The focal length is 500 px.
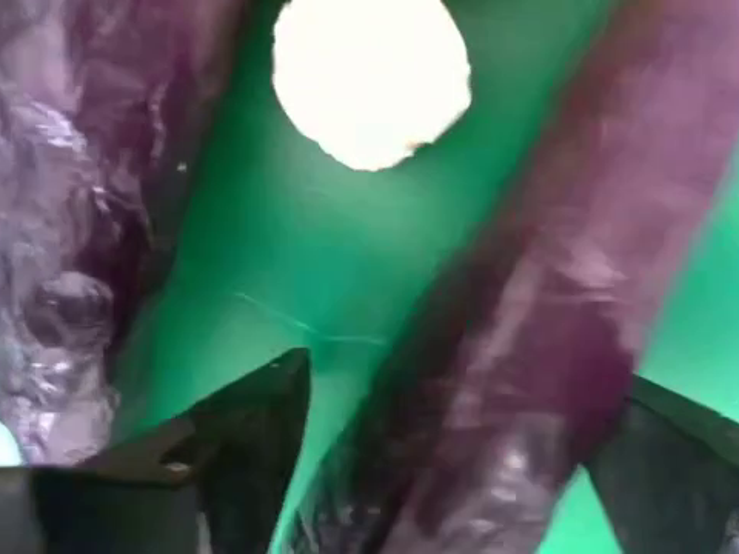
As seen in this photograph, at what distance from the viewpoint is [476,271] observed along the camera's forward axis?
82mm

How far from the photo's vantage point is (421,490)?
7.9cm

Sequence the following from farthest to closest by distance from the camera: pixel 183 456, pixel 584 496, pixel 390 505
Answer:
pixel 584 496
pixel 390 505
pixel 183 456

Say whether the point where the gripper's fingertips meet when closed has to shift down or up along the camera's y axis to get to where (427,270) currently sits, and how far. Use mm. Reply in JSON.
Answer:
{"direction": "up", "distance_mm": 22}

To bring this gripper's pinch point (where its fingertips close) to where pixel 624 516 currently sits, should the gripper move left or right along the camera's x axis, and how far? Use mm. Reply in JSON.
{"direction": "right", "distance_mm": 26}

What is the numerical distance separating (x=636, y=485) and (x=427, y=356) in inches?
1.55

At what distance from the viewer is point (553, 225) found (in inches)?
2.84

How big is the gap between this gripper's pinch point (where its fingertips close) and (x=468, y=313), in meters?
0.033

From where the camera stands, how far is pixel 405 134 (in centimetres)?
7.8

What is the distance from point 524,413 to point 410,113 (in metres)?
0.049

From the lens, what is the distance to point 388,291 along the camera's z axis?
0.103m

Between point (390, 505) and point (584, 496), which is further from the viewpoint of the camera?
point (584, 496)

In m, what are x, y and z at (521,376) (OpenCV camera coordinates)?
(0.023, 0.015, 0.074)

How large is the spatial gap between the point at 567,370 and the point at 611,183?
2.8 cm

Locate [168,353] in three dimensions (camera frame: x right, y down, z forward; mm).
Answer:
(-45, 17, 115)

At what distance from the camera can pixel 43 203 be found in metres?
0.075

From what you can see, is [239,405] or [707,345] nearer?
[239,405]

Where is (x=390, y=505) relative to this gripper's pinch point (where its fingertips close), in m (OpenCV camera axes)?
(-0.013, 0.018, -0.027)

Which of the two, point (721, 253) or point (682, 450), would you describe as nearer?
point (682, 450)

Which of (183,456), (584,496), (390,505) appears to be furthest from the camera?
(584,496)

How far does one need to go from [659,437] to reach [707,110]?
48 millimetres

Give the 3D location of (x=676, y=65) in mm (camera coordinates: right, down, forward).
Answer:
(43, -29, 66)

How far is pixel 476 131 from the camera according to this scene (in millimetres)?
92

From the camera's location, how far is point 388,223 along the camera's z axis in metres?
0.098

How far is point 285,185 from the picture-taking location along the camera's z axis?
99 millimetres

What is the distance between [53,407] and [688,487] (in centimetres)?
10.0
